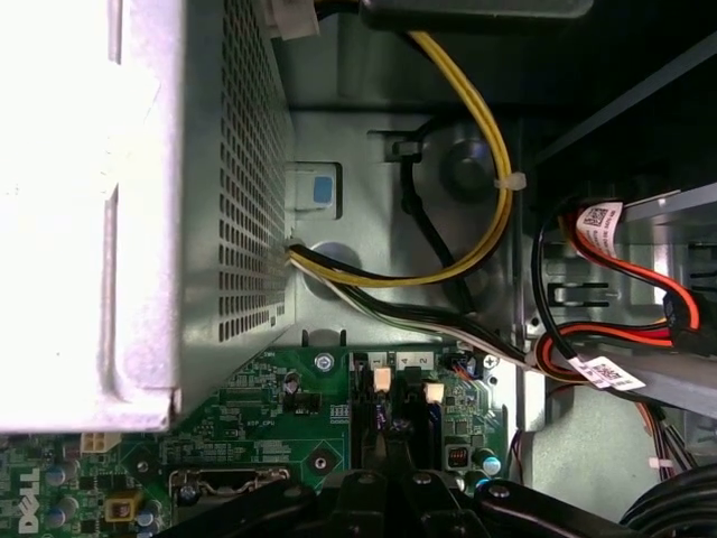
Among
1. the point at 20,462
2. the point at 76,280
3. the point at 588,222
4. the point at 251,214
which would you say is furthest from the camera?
the point at 20,462

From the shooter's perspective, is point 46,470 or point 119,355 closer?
point 119,355

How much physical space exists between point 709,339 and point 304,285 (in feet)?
0.487

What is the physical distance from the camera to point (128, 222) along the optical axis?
0.168ft

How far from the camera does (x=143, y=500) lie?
187mm

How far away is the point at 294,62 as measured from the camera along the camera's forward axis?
0.161 m

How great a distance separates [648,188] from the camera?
132mm

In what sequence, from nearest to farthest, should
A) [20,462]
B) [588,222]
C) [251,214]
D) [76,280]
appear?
[76,280]
[251,214]
[588,222]
[20,462]

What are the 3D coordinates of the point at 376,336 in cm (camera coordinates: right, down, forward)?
(0.9, 2.8, 20.4)

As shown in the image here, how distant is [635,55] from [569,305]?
0.105 m

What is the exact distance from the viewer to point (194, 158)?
5.7 cm

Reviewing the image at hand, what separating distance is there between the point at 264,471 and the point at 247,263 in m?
0.130

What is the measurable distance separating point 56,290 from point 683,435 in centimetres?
19.5

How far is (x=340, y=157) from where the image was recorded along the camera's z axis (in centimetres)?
20.9

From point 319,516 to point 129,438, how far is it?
12.8cm

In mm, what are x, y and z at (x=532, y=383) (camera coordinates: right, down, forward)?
(81, 50, 204)

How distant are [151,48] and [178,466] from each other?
0.599 ft

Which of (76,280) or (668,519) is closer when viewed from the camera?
(76,280)

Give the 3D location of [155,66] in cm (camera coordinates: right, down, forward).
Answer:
(-2.4, -2.5, 5.2)

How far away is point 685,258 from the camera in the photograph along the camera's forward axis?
0.209m

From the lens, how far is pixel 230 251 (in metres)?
0.078

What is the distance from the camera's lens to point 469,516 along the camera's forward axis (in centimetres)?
8.9

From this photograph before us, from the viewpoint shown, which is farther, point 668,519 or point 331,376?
point 331,376
